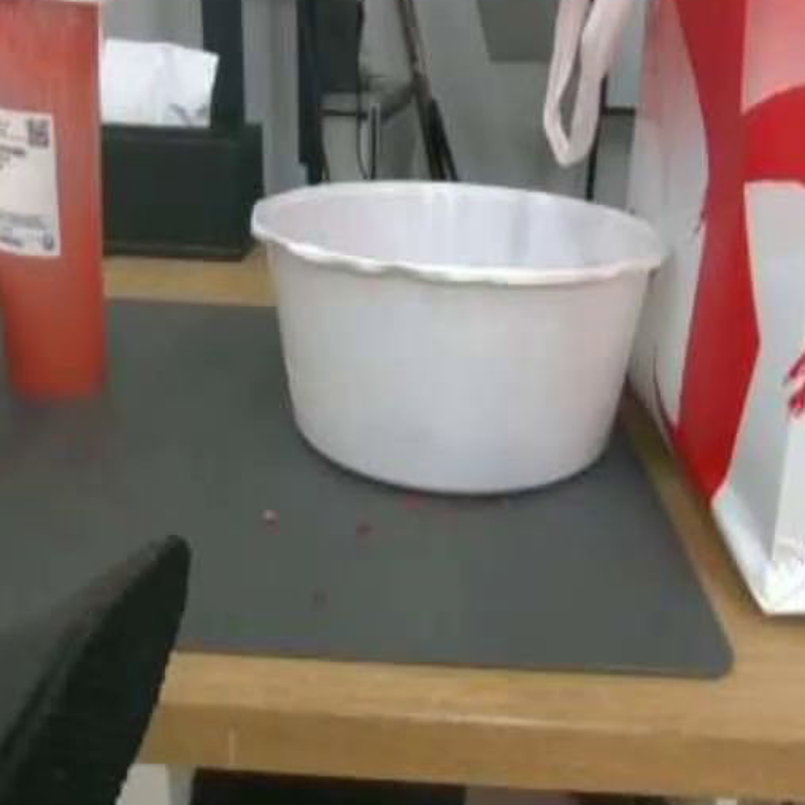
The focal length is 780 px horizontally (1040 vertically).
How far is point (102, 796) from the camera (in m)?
0.095
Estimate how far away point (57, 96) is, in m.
0.415
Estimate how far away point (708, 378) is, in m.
0.348
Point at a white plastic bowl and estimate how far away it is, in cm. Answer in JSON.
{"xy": [456, 318], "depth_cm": 34.9}
